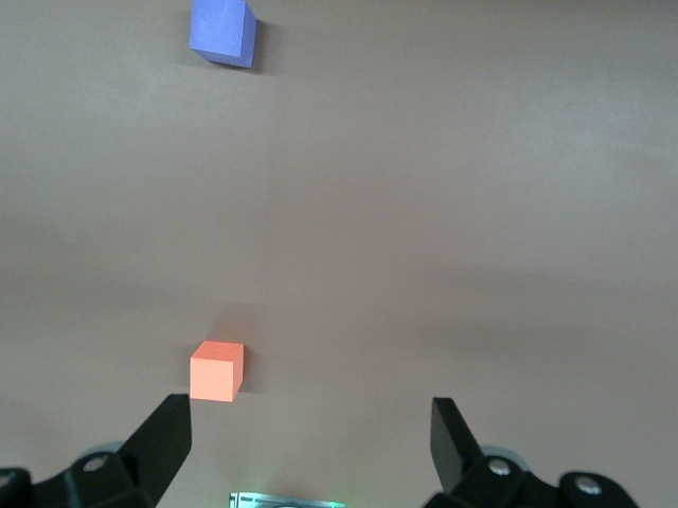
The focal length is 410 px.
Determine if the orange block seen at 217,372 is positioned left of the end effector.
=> Yes
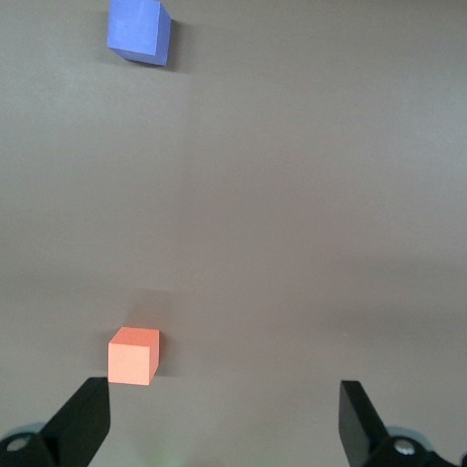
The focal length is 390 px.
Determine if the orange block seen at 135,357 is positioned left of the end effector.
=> Yes
